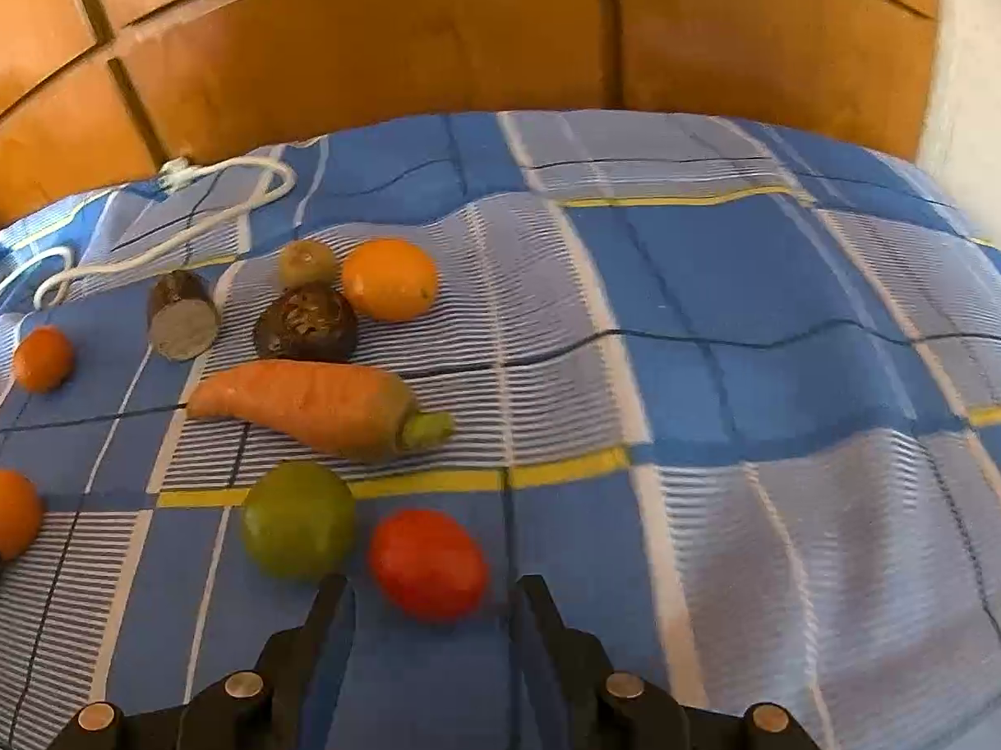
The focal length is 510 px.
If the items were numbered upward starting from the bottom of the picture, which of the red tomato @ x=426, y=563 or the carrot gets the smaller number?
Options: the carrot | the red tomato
the red tomato

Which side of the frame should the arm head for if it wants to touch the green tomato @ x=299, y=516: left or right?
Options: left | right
left

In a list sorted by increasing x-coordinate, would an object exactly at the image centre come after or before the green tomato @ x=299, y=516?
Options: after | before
after

